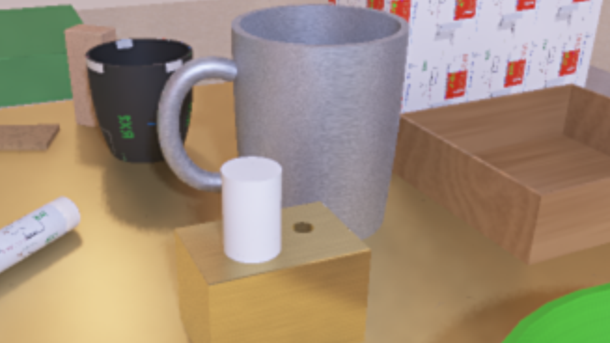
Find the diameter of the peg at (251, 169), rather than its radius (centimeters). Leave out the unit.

2.0

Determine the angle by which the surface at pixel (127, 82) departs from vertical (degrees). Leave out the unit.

1

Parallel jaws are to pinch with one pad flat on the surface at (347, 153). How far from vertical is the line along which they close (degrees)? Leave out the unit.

87

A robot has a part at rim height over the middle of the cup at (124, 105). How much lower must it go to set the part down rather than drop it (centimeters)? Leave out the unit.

5.7

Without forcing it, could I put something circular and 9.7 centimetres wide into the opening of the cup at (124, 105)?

No

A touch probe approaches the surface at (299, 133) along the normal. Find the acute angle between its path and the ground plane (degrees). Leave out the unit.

2

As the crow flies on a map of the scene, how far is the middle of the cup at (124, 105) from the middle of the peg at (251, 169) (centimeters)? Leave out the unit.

19.8

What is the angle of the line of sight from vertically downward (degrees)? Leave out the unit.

65

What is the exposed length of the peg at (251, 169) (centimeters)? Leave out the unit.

3.1

